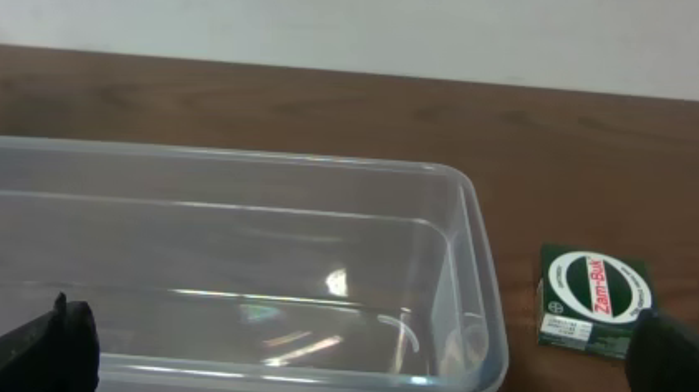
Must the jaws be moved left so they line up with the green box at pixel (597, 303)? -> no
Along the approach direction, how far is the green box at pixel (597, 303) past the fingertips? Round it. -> Roughly 16 cm ahead of the tips.
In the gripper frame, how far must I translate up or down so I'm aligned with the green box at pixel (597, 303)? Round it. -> You'd move 13 cm down.
